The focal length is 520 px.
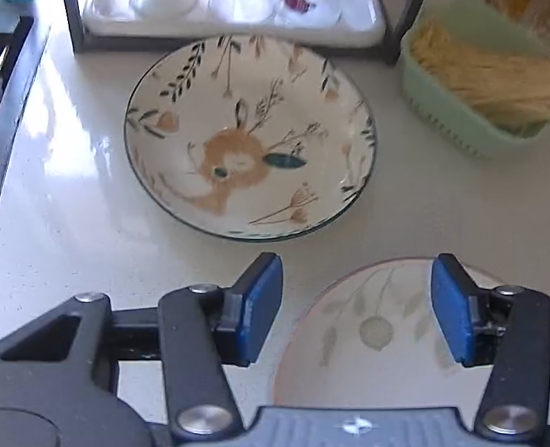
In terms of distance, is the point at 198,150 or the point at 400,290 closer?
the point at 400,290

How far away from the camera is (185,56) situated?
40.0 cm

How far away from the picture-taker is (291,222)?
0.360 meters

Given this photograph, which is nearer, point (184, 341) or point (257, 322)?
point (184, 341)

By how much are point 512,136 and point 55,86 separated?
0.370 meters

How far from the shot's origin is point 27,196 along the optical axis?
1.160ft

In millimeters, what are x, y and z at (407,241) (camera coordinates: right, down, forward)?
(97, 14, 377)

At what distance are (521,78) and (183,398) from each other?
1.286 feet

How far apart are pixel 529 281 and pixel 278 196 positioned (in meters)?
0.206

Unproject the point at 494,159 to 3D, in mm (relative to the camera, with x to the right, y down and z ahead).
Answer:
(191, -54, 423)

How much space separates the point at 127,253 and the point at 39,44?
22.3cm

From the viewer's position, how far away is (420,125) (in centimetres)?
42.9

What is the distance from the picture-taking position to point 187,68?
40.4 centimetres

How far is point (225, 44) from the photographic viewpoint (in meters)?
0.410

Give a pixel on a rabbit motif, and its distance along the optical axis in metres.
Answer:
[249,140], 0.393 metres

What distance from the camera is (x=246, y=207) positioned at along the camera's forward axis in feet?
1.204

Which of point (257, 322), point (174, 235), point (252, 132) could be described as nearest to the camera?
point (257, 322)

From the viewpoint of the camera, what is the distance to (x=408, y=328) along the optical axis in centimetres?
33.3
